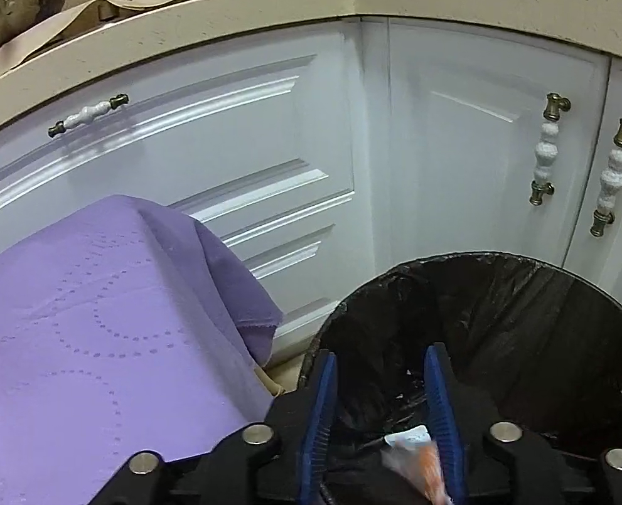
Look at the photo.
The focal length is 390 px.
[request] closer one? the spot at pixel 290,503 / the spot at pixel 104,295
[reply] spot at pixel 290,503
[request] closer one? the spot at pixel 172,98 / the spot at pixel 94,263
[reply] spot at pixel 94,263
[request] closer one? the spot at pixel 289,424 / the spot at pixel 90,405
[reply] spot at pixel 289,424
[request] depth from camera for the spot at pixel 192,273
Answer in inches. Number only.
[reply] 15.7
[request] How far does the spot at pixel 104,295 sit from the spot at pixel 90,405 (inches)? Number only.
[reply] 3.5
